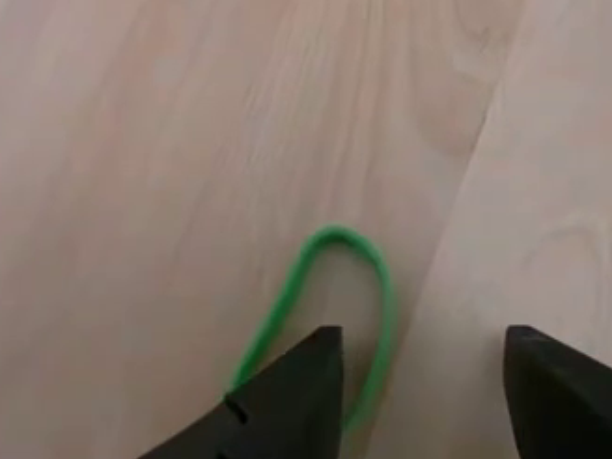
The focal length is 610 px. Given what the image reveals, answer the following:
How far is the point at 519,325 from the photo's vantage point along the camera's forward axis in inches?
4.11

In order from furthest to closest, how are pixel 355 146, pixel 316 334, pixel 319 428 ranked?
pixel 355 146 → pixel 316 334 → pixel 319 428

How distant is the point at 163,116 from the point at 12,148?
0.032 m

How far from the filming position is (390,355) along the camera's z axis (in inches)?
4.36

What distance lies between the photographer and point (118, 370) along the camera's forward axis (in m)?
0.117

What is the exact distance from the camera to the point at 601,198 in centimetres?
11.2

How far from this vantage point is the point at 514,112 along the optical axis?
0.387ft

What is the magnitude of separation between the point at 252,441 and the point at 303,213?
6.0 cm

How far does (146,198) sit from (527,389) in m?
0.080

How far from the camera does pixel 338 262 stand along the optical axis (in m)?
0.116

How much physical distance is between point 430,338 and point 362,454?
2.4 centimetres

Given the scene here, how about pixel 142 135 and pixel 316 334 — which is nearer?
pixel 316 334

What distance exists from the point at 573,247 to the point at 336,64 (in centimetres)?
5.9

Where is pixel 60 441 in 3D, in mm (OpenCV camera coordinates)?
(-45, 39, 115)

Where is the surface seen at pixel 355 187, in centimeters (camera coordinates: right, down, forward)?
(1.0, -0.8, 11.9)

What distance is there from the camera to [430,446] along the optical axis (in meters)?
0.106

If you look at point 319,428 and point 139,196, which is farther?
point 139,196

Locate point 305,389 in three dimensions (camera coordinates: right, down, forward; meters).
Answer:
(0.000, 0.021, 0.079)

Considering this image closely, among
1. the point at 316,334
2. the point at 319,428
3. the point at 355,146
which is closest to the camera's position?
the point at 319,428

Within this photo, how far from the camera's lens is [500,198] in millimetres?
114

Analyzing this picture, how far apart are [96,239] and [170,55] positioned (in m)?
0.041

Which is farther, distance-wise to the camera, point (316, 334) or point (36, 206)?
point (36, 206)

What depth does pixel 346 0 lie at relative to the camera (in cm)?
12.8
